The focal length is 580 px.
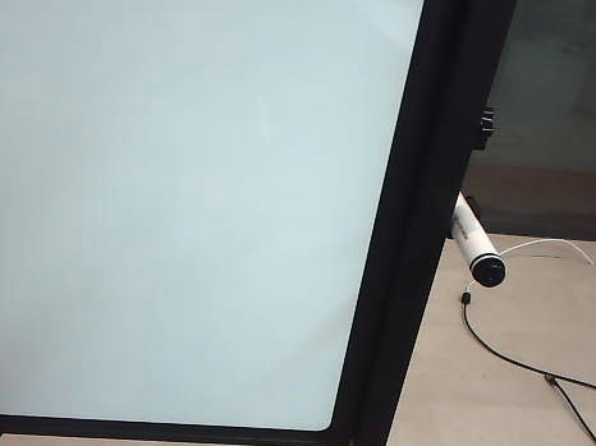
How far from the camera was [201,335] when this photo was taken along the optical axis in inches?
14.15

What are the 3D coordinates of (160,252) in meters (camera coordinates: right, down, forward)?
(-0.078, 0.017, 0.330)

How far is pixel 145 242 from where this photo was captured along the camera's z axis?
32.7cm

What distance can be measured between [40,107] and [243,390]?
21.2cm

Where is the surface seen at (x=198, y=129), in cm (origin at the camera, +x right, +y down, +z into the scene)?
(-5.0, -4.7, 29.6)

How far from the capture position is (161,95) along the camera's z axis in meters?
0.288

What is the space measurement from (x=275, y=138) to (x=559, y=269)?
229.4 centimetres

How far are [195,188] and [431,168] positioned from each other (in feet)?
0.406

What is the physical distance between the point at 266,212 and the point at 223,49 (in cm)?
8.9

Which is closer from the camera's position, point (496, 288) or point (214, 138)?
point (214, 138)

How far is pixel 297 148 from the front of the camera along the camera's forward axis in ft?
0.992

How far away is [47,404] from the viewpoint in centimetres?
38.4

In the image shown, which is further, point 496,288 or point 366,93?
point 496,288

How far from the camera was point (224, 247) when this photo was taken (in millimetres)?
329

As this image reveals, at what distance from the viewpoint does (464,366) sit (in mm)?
1645

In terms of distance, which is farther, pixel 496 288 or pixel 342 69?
pixel 496 288

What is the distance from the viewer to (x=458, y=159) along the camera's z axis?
29.1cm

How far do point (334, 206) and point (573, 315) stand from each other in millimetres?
1964

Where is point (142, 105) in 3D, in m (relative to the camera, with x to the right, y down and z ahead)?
(-0.077, -0.058, 0.290)

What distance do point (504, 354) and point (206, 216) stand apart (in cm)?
161.2

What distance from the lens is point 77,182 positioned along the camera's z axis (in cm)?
30.8
